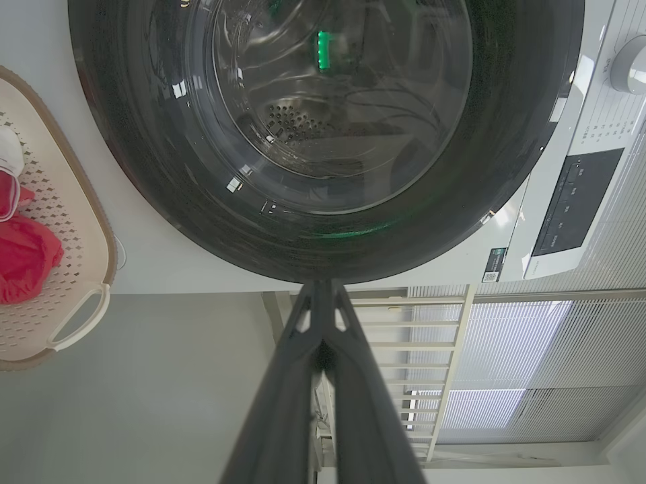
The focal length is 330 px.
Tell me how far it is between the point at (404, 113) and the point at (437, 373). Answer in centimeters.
Around 170.9 centimeters
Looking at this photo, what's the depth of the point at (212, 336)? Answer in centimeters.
Around 107.8 centimeters
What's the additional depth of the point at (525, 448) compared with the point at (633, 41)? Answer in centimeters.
Around 192.8 centimeters
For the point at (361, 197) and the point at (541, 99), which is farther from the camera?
The point at (361, 197)
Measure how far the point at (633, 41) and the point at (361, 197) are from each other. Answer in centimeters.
Around 32.5 centimeters
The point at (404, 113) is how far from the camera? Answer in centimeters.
Around 37.1 centimeters
